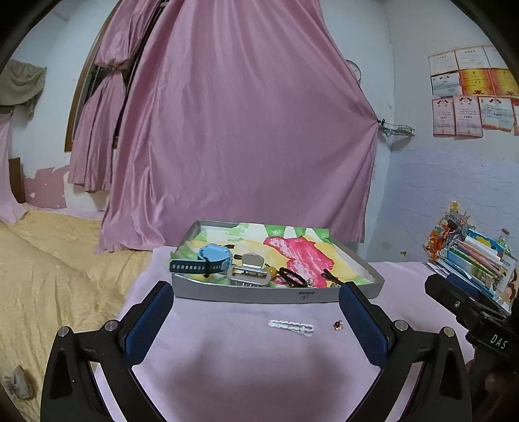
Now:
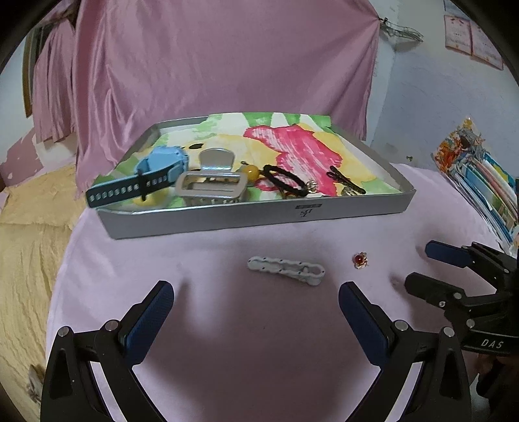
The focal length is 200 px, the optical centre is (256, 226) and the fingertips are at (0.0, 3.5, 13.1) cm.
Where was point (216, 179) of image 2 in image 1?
[249, 273]
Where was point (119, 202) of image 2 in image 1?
[189, 274]
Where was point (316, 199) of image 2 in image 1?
[312, 289]
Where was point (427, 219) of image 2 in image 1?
[398, 303]
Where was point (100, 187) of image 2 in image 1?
[182, 263]
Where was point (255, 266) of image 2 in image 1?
[273, 324]
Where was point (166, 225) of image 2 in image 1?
[220, 295]
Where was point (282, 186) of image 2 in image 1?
[290, 281]
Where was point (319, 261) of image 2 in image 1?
[311, 324]
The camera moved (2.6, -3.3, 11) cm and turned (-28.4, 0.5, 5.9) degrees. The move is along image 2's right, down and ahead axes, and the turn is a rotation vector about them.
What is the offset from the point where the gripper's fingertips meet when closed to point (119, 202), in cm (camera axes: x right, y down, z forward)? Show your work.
Match in image 1: (189, 274)
Lens distortion: too large to triangulate
Depth by eye: about 14.1 cm
Right of the camera: about -11.7 cm
Down from the camera: about -2.0 cm
Offset = (right, down, depth) - fingertips = (-11.7, -2.0, 14.1) - (0.0, 3.5, 13.1) = (-11.7, -5.5, 1.0) cm
If I closed now, would that point be between the fingertips? no
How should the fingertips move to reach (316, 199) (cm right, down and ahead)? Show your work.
Match in image 1: (312, 289)
Lens distortion: too large to triangulate
Depth by eye: about 15.4 cm
Right of the camera: about 4.8 cm
Down from the camera: about -2.1 cm
Offset = (right, down, depth) - fingertips = (4.8, -2.1, 15.4) - (0.0, 3.5, 13.1) = (4.8, -5.6, 2.3) cm
If I closed now, would that point be between the fingertips? no
